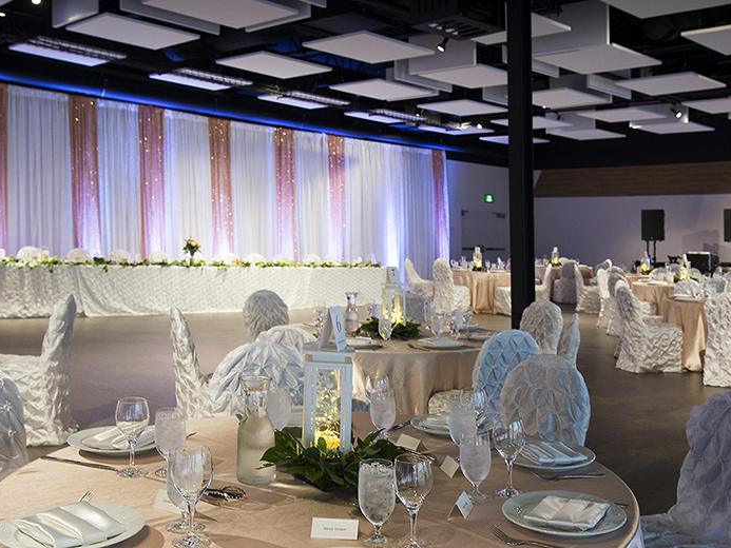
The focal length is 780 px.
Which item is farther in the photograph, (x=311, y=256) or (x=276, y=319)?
(x=311, y=256)

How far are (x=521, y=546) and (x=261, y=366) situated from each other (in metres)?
1.75

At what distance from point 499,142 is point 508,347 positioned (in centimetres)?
1612

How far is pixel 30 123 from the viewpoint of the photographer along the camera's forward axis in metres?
12.5

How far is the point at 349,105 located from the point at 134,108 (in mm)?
3696

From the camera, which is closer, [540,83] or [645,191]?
[540,83]

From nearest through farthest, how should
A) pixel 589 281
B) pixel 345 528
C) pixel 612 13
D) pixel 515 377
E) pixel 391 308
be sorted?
pixel 345 528 → pixel 515 377 → pixel 391 308 → pixel 612 13 → pixel 589 281

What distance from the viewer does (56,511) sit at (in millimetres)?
1560

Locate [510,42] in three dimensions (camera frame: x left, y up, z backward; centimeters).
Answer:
(-115, 184, -611)

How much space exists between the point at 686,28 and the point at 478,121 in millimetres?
7330

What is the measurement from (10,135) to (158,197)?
2653 mm

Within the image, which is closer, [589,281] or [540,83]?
[540,83]

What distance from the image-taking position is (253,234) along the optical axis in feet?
50.5

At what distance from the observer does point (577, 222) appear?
18.7 metres

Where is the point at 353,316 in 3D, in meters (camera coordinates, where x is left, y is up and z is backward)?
(0.06, -0.24, -4.40)

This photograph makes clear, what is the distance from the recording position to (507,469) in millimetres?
1879

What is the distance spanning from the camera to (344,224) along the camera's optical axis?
16963 millimetres

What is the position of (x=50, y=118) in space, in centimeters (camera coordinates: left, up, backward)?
(500, 248, -1273)

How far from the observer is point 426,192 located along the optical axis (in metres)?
18.5

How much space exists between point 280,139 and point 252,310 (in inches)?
437

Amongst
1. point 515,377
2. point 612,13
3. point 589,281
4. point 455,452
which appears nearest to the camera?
point 455,452

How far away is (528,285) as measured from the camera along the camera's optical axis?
6221mm

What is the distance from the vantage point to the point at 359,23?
9.05 m
